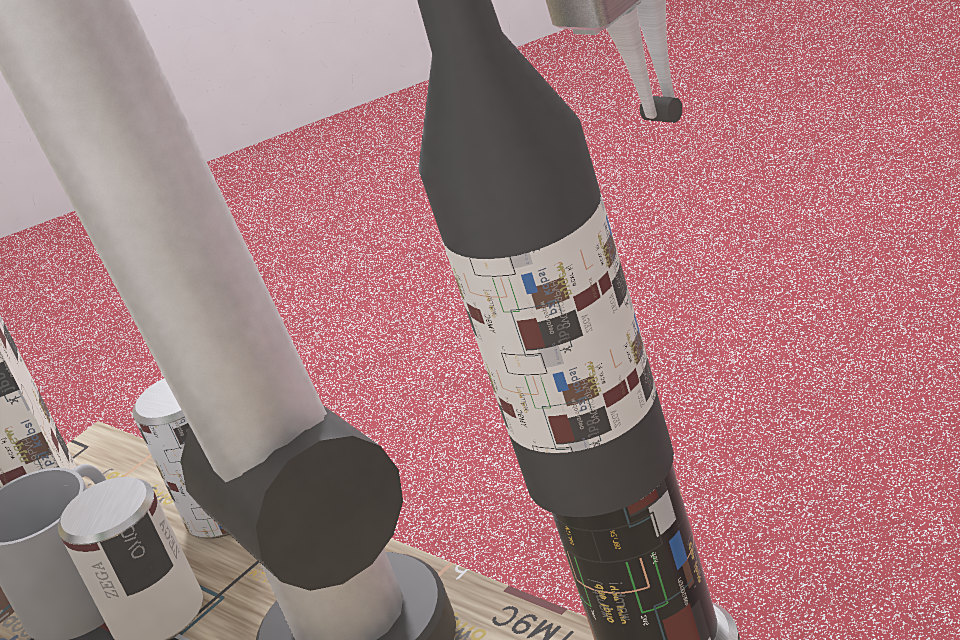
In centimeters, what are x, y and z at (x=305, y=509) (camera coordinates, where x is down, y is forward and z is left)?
(11.9, 109.8, 10.9)

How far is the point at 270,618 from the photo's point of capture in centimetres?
123.6

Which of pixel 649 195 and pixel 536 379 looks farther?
pixel 649 195

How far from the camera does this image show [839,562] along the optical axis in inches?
94.07

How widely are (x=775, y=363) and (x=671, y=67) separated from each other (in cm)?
122.7

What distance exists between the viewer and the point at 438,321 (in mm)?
3236

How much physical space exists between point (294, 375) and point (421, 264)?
2348 millimetres

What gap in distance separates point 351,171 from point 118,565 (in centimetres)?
268.0

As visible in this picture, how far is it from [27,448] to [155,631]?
0.736 ft

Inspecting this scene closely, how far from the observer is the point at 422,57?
4.177 meters

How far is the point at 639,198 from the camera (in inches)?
134.36

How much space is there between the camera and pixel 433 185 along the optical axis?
773 millimetres

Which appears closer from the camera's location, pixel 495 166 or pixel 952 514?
pixel 495 166

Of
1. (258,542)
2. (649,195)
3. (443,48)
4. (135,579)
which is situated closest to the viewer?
(443,48)

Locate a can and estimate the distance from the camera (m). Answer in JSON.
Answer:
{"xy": [640, 570], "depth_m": 0.877}

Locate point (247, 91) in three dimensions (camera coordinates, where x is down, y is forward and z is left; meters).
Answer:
(-0.536, 4.114, 0.545)

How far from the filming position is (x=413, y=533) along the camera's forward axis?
8.910 ft

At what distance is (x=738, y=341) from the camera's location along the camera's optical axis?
2.904m
